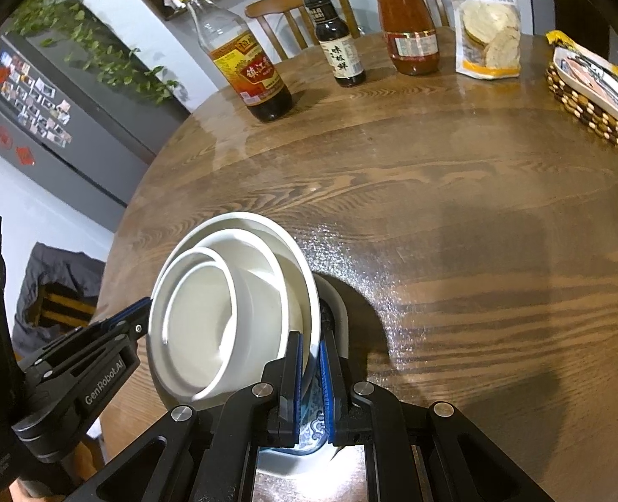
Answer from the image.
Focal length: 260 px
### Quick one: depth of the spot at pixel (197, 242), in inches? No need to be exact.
That's 7 inches.

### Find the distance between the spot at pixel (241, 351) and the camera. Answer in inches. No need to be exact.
The spot at pixel (241, 351) sits about 4 inches away.

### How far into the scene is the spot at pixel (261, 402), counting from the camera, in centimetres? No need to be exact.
Approximately 7 centimetres.

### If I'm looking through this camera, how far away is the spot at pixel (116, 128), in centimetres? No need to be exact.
It's roughly 82 centimetres from the lens.

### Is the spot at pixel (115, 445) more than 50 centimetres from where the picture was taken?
No.

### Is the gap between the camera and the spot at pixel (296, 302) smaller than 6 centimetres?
No.

